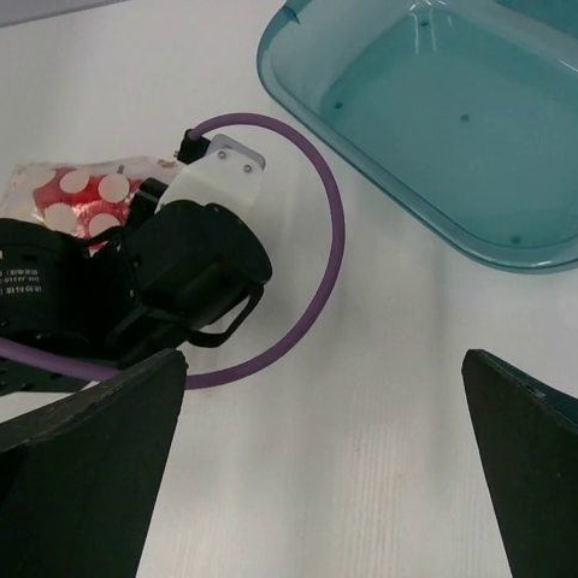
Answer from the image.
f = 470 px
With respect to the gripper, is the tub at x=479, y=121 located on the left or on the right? right
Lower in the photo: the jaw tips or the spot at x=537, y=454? the spot at x=537, y=454
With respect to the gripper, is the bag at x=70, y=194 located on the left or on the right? left
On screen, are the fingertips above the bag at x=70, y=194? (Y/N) N
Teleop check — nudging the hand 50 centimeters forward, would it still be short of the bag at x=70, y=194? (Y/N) N
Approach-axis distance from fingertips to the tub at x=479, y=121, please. approx. 331 millimeters
